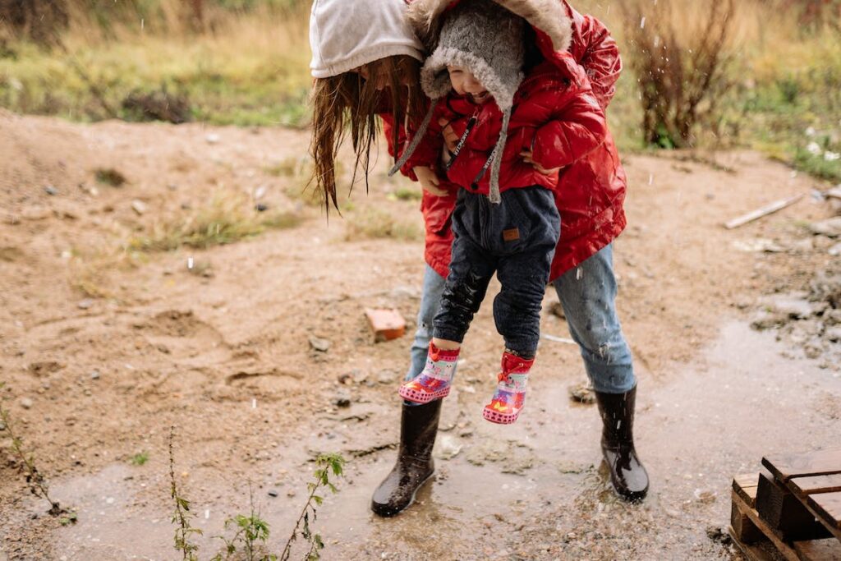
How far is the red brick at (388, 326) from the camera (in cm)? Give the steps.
Edges: (368, 324), (406, 324)
True size ≈ 19.8 cm
Apparent size = 406 - 368 = 38 px
Focal length ≈ 710 px
Distance = focal length * true size / apparent size = 710 * 19.8 / 38 = 369.9 cm
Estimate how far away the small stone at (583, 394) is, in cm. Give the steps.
Edges: (569, 394), (594, 394)
True size ≈ 11.8 cm
Apparent size = 594 - 569 = 25 px
Distance = focal length * true size / apparent size = 710 * 11.8 / 25 = 335.1 cm
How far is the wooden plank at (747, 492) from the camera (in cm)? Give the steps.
Edges: (750, 473), (751, 508)
True size ≈ 11.0 cm
Apparent size = sqrt((751 - 750)^2 + (508 - 473)^2) = 35 px
Distance = focal length * true size / apparent size = 710 * 11.0 / 35 = 223.1 cm
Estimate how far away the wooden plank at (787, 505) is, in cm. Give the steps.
Edges: (760, 472), (824, 538)
True size ≈ 26.7 cm
Apparent size = sqrt((824 - 760)^2 + (538 - 472)^2) = 92 px
Distance = focal length * true size / apparent size = 710 * 26.7 / 92 = 206.1 cm
